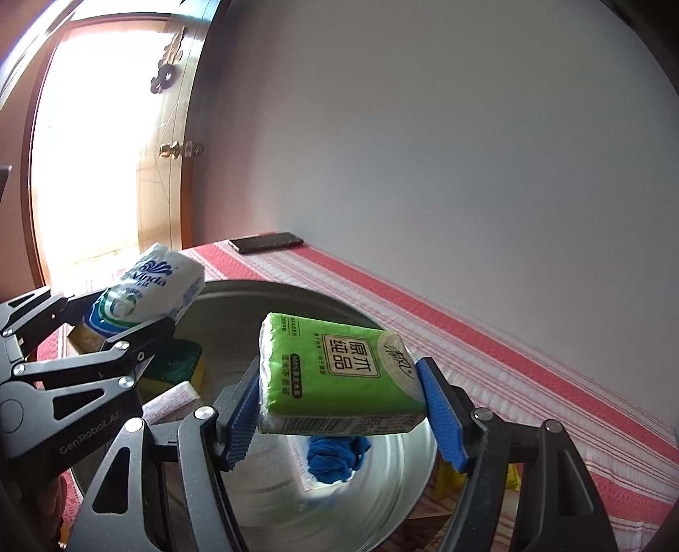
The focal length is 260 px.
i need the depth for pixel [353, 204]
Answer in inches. 17.1 inches
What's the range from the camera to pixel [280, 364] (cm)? 8.8 centimeters
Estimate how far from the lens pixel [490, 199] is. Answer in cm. 31.7 centimeters
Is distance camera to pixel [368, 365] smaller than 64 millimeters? No
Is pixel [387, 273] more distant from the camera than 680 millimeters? No
